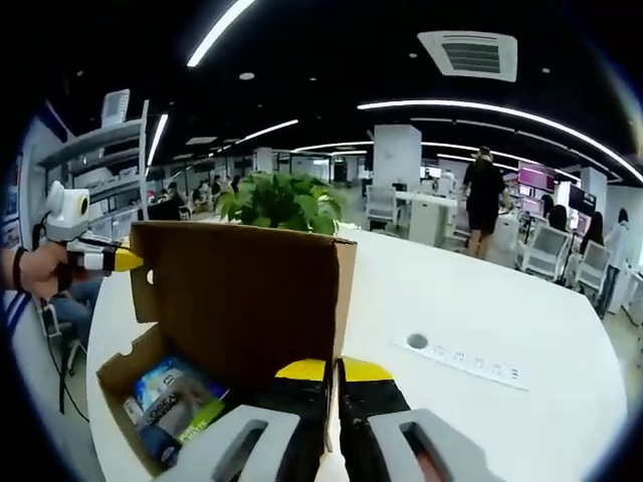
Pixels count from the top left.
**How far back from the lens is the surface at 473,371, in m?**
It's about 0.27 metres away.

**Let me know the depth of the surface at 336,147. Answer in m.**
It's roughly 4.96 metres from the lens.

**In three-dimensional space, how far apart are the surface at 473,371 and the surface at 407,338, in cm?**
Approximately 15 centimetres.

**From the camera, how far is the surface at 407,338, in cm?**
Somewhere near 37 centimetres.

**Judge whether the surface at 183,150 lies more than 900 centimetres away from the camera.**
no

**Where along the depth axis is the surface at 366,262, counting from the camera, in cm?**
Close to 70 centimetres.

